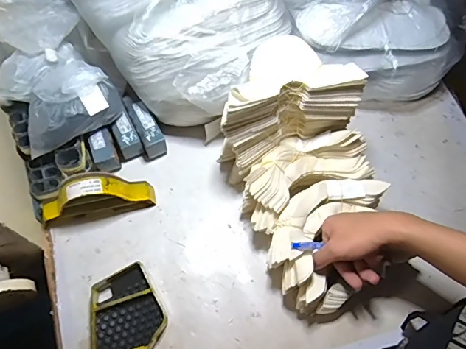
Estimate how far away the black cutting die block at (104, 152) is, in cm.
63.9
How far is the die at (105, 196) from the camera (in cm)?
59.5
